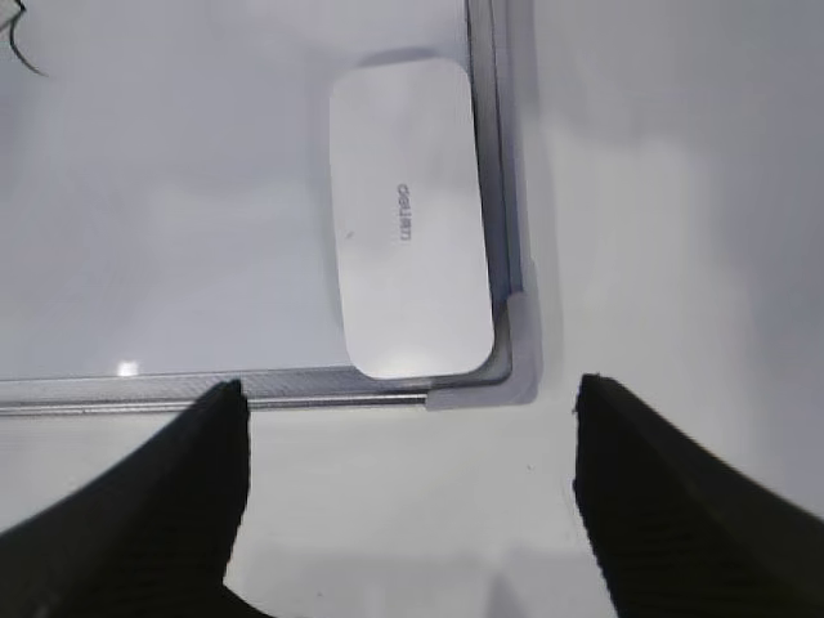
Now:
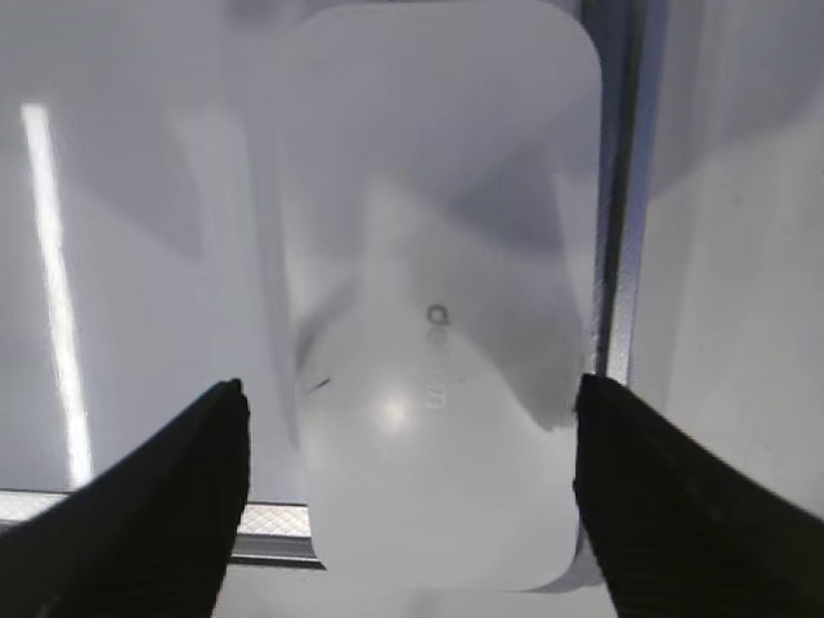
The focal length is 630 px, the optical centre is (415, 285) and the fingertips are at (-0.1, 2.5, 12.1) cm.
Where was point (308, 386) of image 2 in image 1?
[342, 237]
